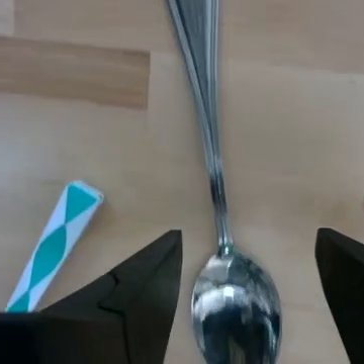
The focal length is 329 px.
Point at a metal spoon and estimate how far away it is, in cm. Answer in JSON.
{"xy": [233, 302], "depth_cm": 13.9}
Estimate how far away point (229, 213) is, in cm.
14.4
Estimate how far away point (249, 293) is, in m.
0.140
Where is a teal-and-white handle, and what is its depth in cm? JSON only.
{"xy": [56, 243], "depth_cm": 13.4}
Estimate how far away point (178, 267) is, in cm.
9.9
